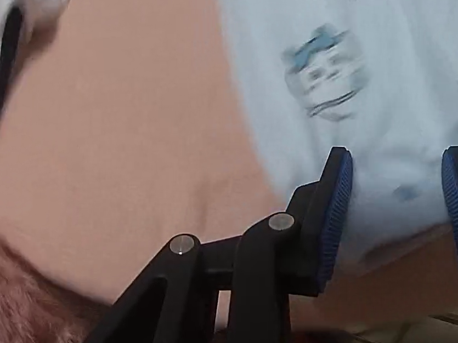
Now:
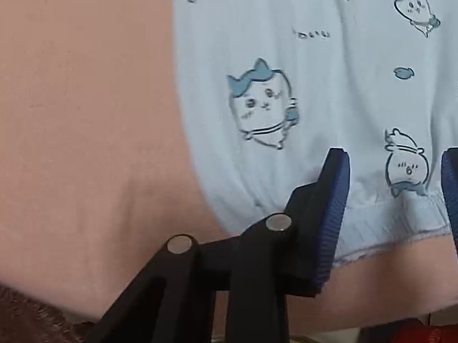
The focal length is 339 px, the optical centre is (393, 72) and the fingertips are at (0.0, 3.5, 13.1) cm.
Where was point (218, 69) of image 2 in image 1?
[274, 48]
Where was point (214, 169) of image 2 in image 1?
[282, 152]
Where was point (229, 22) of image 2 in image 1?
out of view
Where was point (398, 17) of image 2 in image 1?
out of view
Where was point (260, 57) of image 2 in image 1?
[323, 23]
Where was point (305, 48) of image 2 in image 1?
[365, 5]
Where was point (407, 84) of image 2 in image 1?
out of view
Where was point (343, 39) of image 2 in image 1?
out of view
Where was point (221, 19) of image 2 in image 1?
out of view
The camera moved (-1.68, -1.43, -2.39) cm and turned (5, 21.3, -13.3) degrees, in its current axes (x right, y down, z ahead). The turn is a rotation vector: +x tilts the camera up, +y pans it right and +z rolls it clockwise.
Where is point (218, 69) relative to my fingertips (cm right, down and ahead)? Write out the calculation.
Same point in image 1: (274, 48)
Lens distortion: too large to triangulate
Depth by eye ~ 13.2 cm
Right of the camera ~ -7.6 cm
Down from the camera ~ -0.1 cm
Offset = (right, down, depth) - fingertips = (-7.6, -0.1, 13.2) - (0.0, 3.5, 13.1) = (-7.6, -3.6, 0.1) cm
Is that point where the fingertips would close? no
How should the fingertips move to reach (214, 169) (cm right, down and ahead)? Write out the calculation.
Same point in image 1: (282, 152)
Lens distortion: too large to triangulate
Depth by eye ~ 11.8 cm
Right of the camera ~ -7.2 cm
Down from the camera ~ 3.9 cm
Offset = (right, down, depth) - fingertips = (-7.2, 3.9, 11.8) - (0.0, 3.5, 13.1) = (-7.2, 0.4, -1.3) cm
Is that point where the fingertips would close? no
